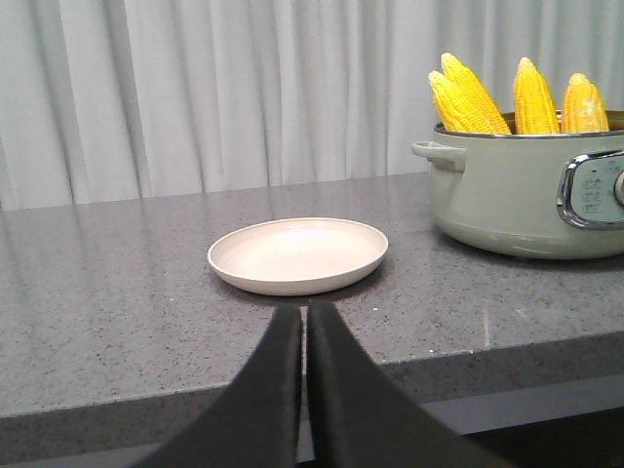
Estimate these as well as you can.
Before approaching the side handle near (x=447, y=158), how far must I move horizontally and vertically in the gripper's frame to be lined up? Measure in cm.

right 15.9 and down 6.2

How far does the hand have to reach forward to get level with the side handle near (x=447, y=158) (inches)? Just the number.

15.3

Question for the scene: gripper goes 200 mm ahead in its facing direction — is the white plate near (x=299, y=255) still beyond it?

yep

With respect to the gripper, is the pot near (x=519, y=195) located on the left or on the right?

right

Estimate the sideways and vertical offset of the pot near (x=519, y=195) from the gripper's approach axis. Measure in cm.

right 21.7 and down 8.6

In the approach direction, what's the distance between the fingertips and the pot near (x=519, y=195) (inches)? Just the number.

13.4

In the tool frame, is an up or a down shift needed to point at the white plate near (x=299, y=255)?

down

